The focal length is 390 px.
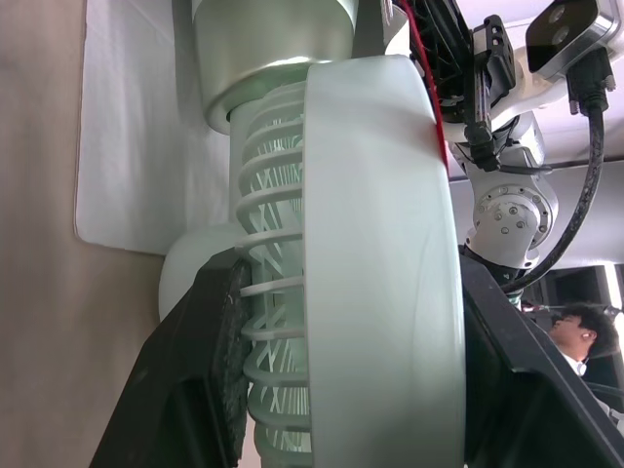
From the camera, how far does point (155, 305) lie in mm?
123

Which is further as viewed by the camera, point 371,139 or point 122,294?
point 122,294

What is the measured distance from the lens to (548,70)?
0.696 feet

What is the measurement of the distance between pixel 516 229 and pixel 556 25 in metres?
0.145

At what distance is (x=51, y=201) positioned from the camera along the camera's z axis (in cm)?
9.1

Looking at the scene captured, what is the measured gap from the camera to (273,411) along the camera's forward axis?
0.071 metres

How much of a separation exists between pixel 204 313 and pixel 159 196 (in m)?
0.073

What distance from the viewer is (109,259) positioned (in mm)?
106

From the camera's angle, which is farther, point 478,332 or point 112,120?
point 112,120

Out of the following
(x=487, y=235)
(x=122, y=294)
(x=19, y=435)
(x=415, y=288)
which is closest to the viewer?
(x=415, y=288)

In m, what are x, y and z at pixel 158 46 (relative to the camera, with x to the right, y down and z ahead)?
(-0.054, -0.066, 0.133)

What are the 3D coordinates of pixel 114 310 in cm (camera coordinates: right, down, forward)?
(-5.5, 2.1, 10.6)

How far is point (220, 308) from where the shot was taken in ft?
0.224

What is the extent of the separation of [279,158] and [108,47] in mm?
76

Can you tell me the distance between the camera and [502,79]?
0.739 feet

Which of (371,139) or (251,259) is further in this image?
(251,259)

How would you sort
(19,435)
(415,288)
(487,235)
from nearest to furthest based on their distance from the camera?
(415,288) < (19,435) < (487,235)

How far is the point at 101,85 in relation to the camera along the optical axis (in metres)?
0.109

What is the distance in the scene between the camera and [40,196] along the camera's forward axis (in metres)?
0.089

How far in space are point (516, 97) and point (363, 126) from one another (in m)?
0.209

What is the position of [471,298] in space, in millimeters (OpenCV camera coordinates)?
(27, 11, 66)

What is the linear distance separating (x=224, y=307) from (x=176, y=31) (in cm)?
12.2
